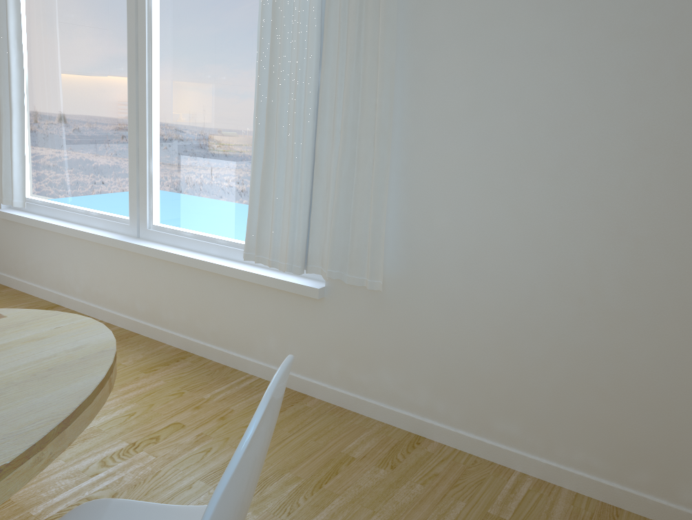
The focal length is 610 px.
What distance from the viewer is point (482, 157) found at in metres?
2.27

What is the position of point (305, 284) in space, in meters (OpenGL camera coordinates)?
(-0.19, -0.11, -2.80)

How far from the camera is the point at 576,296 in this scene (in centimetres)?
218

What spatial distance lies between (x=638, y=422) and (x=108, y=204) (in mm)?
3035

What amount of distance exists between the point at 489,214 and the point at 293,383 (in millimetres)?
1292

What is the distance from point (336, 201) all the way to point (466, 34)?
2.72 feet

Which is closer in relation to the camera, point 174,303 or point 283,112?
point 283,112

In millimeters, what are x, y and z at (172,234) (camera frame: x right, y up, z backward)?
(-965, 144, -3385)

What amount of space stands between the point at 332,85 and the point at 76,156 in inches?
82.0

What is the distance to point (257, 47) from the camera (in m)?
2.73

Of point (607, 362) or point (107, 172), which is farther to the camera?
point (107, 172)

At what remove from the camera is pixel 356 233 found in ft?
8.33

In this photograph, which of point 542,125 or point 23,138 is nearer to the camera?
point 542,125

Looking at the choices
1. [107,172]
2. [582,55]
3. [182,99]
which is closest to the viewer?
[582,55]

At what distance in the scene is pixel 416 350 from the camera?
2579 mm

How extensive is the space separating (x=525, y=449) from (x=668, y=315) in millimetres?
751

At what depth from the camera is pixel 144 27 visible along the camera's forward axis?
127 inches

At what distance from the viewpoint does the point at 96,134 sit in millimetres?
3646

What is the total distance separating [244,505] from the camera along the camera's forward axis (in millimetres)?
1042

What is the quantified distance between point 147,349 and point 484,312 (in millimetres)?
1911

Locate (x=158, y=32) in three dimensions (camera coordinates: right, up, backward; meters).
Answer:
(-1.01, 1.22, -3.21)

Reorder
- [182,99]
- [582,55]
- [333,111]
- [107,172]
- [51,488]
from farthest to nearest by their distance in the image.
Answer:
[107,172] → [182,99] → [333,111] → [51,488] → [582,55]

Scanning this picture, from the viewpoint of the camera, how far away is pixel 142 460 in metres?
2.35
